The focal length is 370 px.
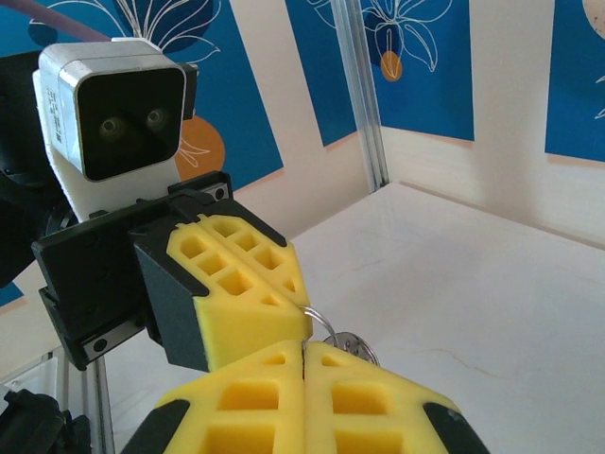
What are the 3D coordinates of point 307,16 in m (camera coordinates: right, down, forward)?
(0.014, -0.414, 0.726)

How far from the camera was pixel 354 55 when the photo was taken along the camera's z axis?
0.780 metres

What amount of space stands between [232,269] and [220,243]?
1.4cm

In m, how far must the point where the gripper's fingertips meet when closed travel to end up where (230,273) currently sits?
0.053

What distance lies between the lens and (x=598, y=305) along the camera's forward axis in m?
0.464

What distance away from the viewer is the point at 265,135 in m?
0.763

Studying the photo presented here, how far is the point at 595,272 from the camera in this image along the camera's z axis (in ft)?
1.658

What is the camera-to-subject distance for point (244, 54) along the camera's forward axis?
2.264 feet

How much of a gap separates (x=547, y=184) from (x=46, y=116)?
2.161 feet

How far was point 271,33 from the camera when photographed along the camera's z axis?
0.703 metres

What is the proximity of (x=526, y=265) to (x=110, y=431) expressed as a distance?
25.23 inches

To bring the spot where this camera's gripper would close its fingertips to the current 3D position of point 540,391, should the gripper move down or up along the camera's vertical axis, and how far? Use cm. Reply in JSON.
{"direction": "down", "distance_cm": 14.4}

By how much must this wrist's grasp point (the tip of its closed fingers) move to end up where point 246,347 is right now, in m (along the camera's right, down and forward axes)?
(-0.021, 0.009, 0.037)

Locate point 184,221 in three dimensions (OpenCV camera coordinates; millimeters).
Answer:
(-49, -2, 155)

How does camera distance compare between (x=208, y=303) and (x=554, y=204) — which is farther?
(x=554, y=204)

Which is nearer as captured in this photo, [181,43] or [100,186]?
[100,186]

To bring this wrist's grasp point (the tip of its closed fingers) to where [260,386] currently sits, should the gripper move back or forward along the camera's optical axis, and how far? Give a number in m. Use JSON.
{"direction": "back", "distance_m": 0.022}

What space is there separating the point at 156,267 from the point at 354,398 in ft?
0.290

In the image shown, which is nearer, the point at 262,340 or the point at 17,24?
the point at 262,340

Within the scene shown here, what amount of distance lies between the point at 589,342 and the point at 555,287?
9.5 centimetres

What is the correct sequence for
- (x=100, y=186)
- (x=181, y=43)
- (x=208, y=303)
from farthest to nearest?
(x=181, y=43) → (x=100, y=186) → (x=208, y=303)

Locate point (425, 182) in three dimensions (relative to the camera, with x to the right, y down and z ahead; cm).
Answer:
(27.7, -9.9, 82.0)

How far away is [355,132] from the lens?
87.7 centimetres

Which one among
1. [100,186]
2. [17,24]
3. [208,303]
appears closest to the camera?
[208,303]

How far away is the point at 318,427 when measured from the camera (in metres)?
0.058

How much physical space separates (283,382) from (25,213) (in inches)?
8.71

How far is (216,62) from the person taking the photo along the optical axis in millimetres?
671
